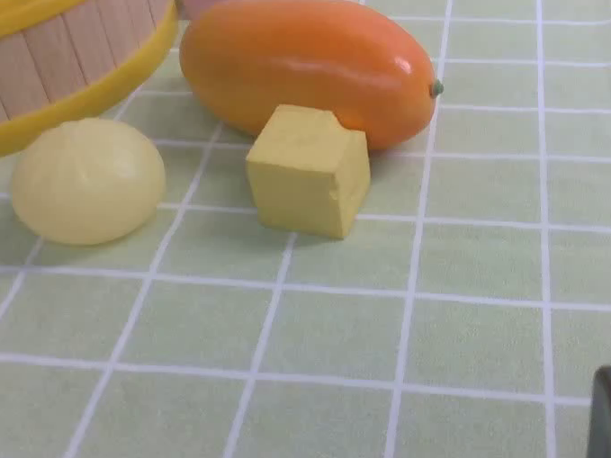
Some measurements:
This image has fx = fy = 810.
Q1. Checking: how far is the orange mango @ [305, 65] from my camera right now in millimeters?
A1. Estimated at 317 millimeters.

